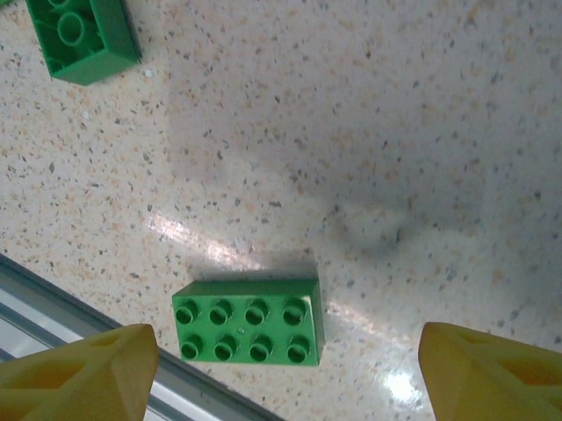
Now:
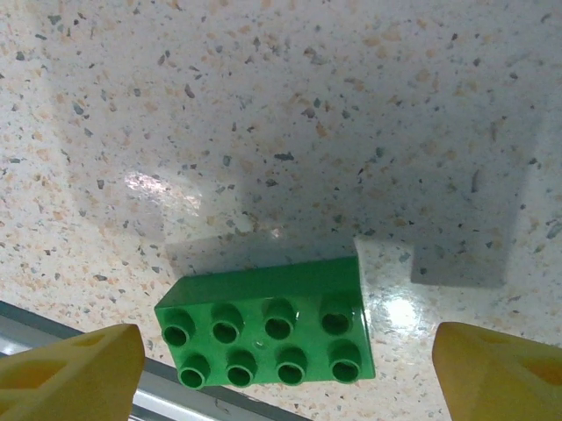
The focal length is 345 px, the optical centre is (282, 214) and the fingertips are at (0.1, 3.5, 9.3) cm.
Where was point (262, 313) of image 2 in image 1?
[245, 307]
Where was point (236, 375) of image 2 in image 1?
[221, 352]
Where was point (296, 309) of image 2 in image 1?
[268, 306]
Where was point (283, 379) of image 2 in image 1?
[253, 357]
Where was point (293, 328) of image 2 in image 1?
[264, 318]
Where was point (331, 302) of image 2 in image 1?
[292, 302]
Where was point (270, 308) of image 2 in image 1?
[251, 304]
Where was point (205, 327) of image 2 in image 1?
[204, 313]
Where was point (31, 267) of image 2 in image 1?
[85, 261]
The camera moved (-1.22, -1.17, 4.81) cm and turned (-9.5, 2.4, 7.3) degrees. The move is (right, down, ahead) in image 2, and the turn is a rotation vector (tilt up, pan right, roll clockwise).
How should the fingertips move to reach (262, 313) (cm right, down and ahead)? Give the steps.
Same point in image 1: (245, 307)
Lens distortion: small
Without the rotation = (245, 307) rotated by (9.5, -2.4, -7.3) degrees = (240, 253)
Disparity in y = 253 − 313 = -60 px
Pixels from centre = 253 − 214 = 39 px
Depth = (focal length × move down − pixels from centre × move ahead) ÷ disparity = (345 × (-1.17) − 39 × 4.81) ÷ (-60) = (-403.65 − 187.59) ÷ (-60) = -591.24 ÷ (-60) = 9.9 cm
Right of the camera = (x − centre x) × depth ÷ focal length = (262 − 282) × 9.9 ÷ 345 = -0.6 cm
Down from the camera = (y − centre y) × depth ÷ focal length = (313 − 214) × 9.9 ÷ 345 = 2.8 cm
Offset = (right, down, depth) − fingertips = (-0.6, 2.8, 9.9) − (0.1, 3.5, 9.3) = (-0.7, -0.7, 0.6) cm
Is that point where the fingertips would close? maybe
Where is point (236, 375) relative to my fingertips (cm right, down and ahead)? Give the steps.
Same point in image 1: (221, 352)
Lens distortion: small
Without the rotation = (221, 352) rotated by (9.5, -2.4, -7.3) degrees = (223, 297)
Disparity in y = 297 − 375 = -78 px
Pixels from centre = 297 − 214 = 83 px
Depth = (focal length × move down − pixels from centre × move ahead) ÷ disparity = (345 × (-1.17) − 83 × 4.81) ÷ (-78) = (-403.65 − 399.23) ÷ (-78) = -802.88 ÷ (-78) = 10.3 cm
Right of the camera = (x − centre x) × depth ÷ focal length = (236 − 282) × 10.3 ÷ 345 = -1.4 cm
Down from the camera = (y − centre y) × depth ÷ focal length = (375 − 214) × 10.3 ÷ 345 = 4.8 cm
Offset = (right, down, depth) − fingertips = (-1.4, 4.8, 10.3) − (0.1, 3.5, 9.3) = (-1.5, 1.3, 1.0) cm
Is that point where the fingertips would close? maybe
